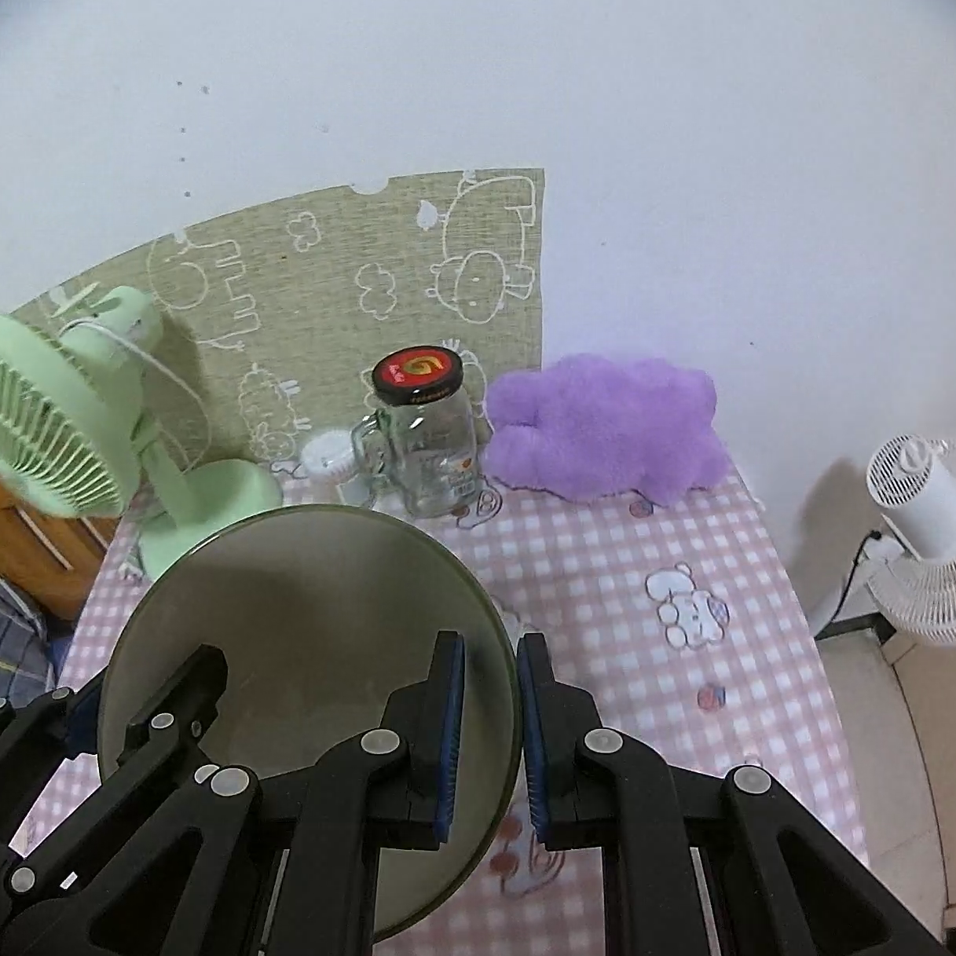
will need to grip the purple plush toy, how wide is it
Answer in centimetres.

roughly 12.3 cm

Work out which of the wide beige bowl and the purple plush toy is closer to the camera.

The wide beige bowl, I think.

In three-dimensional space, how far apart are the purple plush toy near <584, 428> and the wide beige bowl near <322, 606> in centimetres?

roughly 31.5 cm

